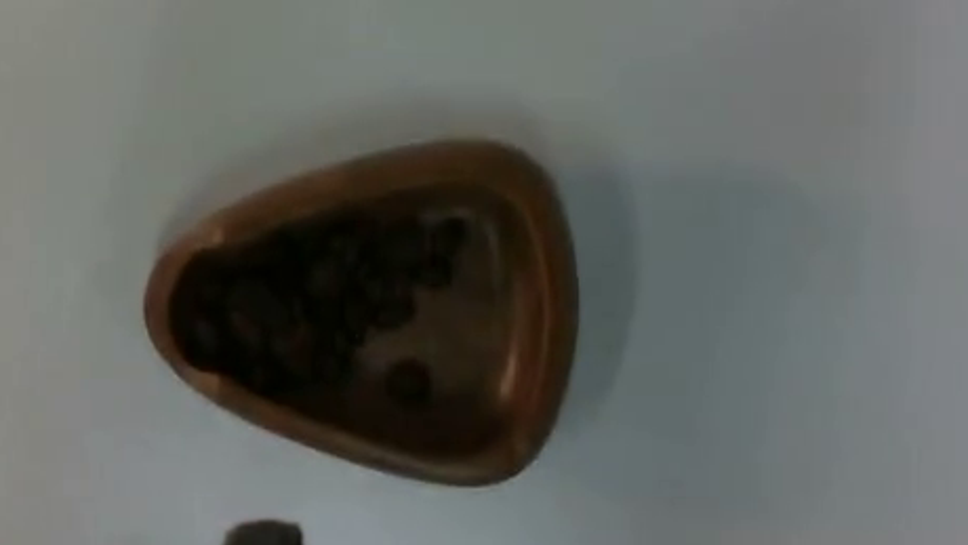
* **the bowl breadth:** 0.09 metres.
